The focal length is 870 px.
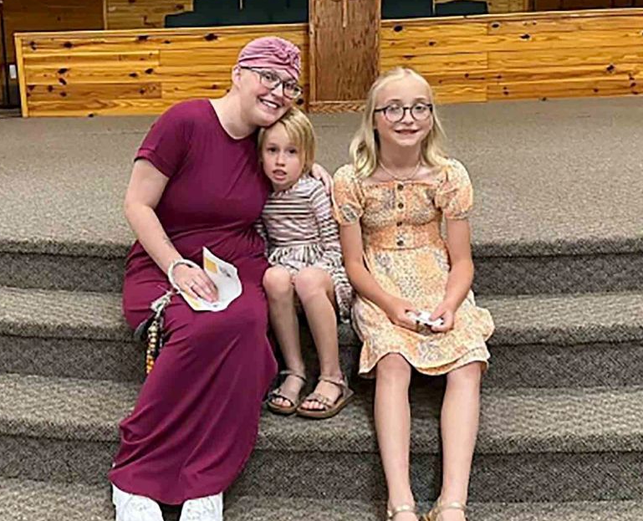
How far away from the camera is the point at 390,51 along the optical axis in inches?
229

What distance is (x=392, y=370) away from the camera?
5.68 feet

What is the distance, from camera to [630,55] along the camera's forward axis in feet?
19.4

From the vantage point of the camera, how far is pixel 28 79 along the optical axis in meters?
5.97

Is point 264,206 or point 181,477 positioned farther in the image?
point 264,206

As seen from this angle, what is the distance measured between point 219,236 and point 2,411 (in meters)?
0.59

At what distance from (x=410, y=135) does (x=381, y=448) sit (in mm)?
649

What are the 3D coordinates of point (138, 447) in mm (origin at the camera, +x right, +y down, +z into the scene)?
(-355, 363, 1680)

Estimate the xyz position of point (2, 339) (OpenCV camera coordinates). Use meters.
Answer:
(-0.74, 0.18, 2.02)

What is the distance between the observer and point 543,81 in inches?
234

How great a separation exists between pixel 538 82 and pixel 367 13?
131cm

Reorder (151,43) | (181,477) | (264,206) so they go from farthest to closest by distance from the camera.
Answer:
1. (151,43)
2. (264,206)
3. (181,477)

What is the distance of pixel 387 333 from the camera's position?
5.84ft

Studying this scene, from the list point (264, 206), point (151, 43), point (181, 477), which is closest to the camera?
point (181, 477)

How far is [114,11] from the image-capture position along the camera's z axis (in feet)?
29.8

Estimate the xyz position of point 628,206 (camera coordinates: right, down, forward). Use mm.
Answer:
(866, -151, 2455)

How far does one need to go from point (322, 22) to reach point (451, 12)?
2.91m

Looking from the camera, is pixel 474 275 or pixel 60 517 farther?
pixel 474 275

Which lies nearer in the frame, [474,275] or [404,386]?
[404,386]

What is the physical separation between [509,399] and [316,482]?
464 millimetres

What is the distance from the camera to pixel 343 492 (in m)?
1.77

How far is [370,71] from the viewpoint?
5615 millimetres

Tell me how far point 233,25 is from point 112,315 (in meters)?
4.94
